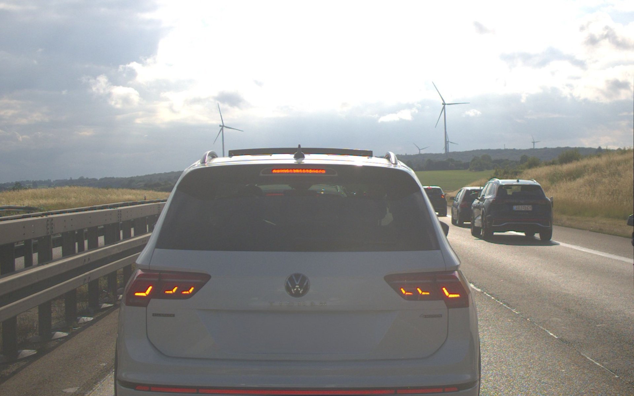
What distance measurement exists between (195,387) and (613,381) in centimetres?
445

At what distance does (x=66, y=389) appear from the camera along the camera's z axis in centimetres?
822

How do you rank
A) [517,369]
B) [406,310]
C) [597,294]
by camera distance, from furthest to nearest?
1. [597,294]
2. [517,369]
3. [406,310]

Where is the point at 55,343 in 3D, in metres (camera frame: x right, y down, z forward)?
(-2.57, 1.48, 11.21)

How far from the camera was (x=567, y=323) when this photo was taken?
12.1 metres

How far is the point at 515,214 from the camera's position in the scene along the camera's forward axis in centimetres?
2988

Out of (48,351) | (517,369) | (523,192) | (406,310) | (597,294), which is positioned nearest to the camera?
(406,310)

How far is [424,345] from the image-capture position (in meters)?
5.10

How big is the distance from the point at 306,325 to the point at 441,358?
0.63 m

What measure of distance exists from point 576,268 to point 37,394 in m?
13.9

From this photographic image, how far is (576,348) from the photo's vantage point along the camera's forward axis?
10.4 metres

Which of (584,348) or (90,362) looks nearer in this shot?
(90,362)

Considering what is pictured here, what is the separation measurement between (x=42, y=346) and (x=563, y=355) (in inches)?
199

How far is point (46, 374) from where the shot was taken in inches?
360

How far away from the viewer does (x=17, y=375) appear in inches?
375

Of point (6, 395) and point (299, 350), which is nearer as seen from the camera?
point (299, 350)

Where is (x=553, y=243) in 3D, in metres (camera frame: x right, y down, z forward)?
(6.05, 1.25, 28.62)

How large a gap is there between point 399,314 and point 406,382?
0.98ft

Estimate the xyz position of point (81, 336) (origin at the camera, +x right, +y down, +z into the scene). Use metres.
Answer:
(-2.44, 1.48, 11.83)

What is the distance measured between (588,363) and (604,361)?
30 cm

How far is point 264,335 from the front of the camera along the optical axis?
508 cm

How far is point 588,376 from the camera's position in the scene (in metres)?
8.84

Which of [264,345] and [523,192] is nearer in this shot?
[264,345]
